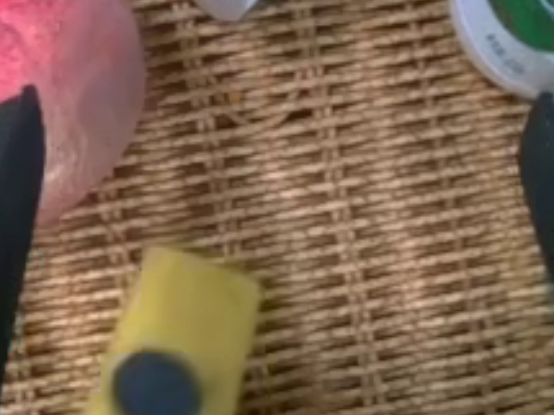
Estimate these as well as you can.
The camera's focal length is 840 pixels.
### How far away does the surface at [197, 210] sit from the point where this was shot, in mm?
213 mm

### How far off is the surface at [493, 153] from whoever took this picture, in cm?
22.2 cm

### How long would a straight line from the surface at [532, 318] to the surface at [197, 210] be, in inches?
3.6 in

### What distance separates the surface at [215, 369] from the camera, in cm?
18.2 cm

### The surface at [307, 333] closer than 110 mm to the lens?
No

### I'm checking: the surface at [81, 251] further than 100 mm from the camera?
Yes

